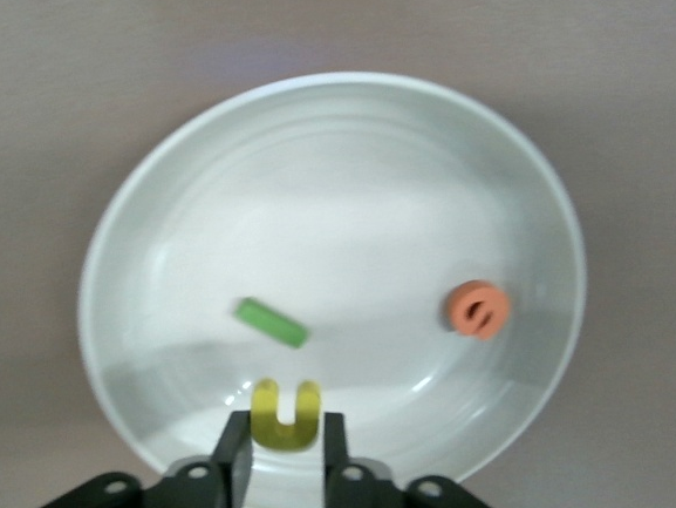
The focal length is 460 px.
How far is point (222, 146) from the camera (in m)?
0.157
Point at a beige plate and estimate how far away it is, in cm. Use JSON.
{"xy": [352, 190], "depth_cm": 17.9}
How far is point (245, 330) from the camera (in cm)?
19.8
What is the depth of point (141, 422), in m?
0.189
